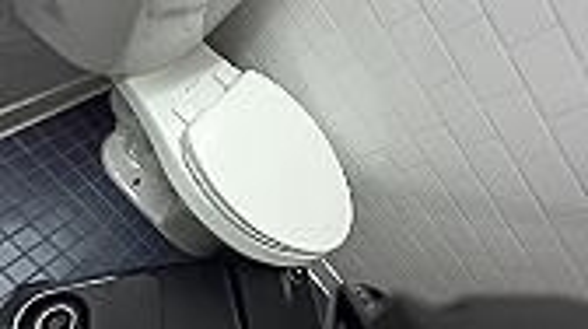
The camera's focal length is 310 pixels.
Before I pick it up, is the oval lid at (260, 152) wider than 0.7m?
No
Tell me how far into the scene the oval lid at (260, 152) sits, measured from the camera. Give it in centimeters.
65.6cm
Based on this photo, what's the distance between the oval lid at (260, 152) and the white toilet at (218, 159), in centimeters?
10.3cm
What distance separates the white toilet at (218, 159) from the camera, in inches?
23.0in
